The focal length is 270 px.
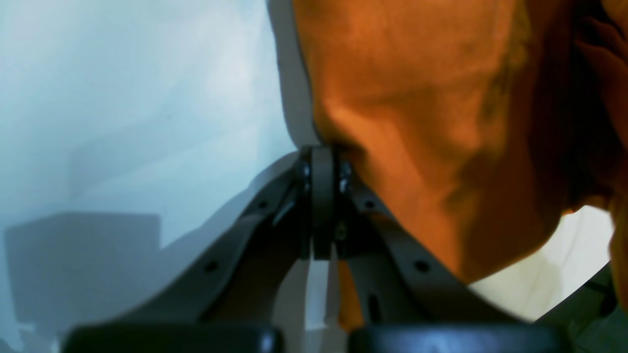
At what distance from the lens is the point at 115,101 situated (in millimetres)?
91

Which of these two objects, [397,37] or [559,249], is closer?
[397,37]

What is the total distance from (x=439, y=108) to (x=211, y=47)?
10.6 centimetres

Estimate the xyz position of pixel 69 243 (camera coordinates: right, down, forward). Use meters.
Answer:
(-0.089, 0.023, 0.093)

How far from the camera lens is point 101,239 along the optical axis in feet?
0.317

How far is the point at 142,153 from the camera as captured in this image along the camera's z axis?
9.7 cm

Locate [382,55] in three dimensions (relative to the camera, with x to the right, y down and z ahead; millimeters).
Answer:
(27, -54, 115)

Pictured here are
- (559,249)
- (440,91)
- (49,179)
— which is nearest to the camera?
(49,179)

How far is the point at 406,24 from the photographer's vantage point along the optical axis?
113mm

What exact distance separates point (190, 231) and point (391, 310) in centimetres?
8.1

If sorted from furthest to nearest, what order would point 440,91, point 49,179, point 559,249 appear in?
point 559,249 → point 440,91 → point 49,179

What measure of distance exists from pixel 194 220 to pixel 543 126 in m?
0.201

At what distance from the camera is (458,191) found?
141 mm

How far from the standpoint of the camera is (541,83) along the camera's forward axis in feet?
0.510

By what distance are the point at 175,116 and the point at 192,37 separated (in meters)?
0.029

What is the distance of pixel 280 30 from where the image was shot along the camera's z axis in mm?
105

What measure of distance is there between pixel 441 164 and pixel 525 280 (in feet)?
0.430

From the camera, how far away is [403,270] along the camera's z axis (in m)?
0.060

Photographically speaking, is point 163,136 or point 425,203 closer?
point 163,136

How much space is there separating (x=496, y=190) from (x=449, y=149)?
1.81 inches

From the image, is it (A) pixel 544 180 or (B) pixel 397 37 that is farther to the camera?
(A) pixel 544 180

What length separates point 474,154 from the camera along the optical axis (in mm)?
139

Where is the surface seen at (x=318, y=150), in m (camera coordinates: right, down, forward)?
(0.000, -0.011, 0.102)
